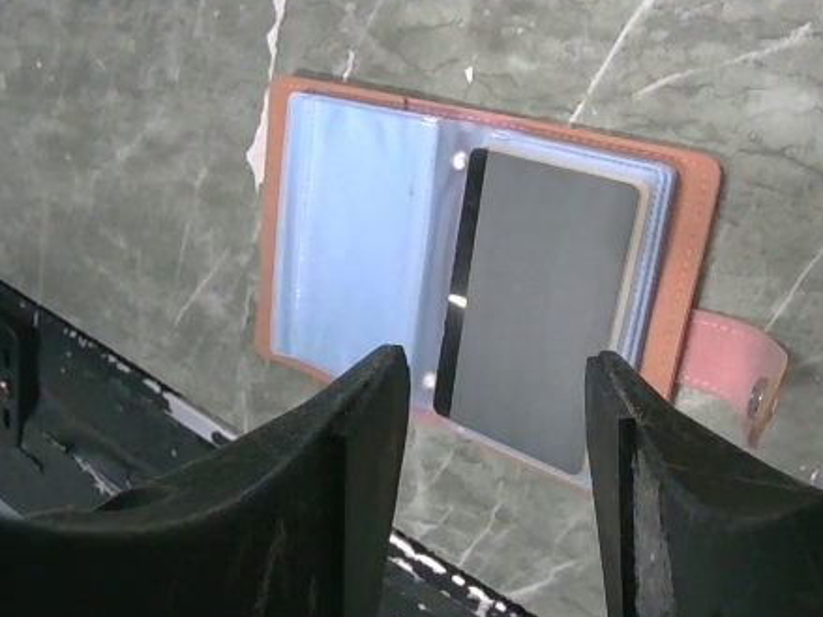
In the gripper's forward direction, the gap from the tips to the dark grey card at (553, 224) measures 0.06 meters.
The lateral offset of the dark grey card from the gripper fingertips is 0.01 meters to the right.
